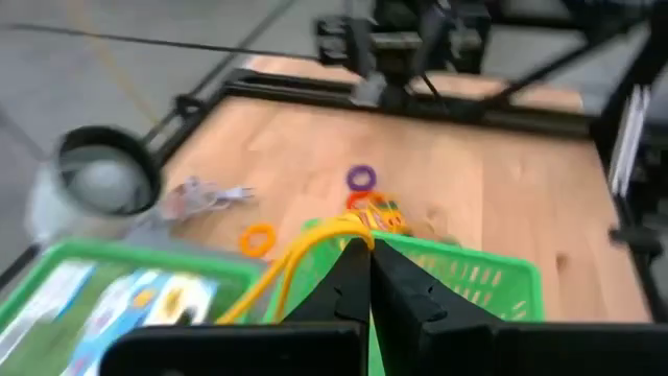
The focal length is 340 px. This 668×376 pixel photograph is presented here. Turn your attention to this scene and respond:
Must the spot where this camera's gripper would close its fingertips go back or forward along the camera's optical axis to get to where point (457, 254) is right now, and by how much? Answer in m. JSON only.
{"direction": "forward", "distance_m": 0.105}

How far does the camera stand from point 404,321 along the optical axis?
67 mm

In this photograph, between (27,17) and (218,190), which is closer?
(218,190)

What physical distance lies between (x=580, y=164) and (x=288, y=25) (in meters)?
2.916

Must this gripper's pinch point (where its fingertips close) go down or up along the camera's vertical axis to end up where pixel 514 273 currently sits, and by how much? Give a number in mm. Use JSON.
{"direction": "down", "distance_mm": 31}

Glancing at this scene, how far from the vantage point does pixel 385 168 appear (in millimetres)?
562

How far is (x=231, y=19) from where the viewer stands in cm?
310.2

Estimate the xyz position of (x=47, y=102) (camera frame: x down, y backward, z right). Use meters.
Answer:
(-0.615, -2.324, -2.009)

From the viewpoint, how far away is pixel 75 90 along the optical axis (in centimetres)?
242.3

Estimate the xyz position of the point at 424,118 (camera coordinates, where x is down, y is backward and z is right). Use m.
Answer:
(-0.138, -0.639, 0.166)

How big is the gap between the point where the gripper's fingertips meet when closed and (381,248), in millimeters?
13

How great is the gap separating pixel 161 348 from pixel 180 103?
0.740 m

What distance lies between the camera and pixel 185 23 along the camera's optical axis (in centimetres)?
309.7

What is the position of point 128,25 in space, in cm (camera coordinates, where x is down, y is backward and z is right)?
(-155.4, -313.8, -194.8)

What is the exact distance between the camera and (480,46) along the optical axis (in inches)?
13.85

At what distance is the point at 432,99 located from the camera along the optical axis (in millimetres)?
648

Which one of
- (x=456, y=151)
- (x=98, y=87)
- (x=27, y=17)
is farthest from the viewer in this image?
(x=27, y=17)

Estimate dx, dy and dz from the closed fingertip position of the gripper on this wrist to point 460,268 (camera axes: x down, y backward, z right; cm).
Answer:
(3.2, -11.2, 7.1)

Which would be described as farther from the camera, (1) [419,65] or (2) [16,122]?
(2) [16,122]

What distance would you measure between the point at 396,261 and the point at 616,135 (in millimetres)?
625

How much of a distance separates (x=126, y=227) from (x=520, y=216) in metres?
0.515

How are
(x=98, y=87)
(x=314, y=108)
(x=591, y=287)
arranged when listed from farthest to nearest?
(x=98, y=87), (x=314, y=108), (x=591, y=287)

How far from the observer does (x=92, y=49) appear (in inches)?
112.11

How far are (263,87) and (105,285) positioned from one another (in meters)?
0.579

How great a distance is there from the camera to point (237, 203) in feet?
1.731

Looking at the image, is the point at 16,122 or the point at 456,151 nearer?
the point at 456,151

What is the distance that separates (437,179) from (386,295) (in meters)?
0.489
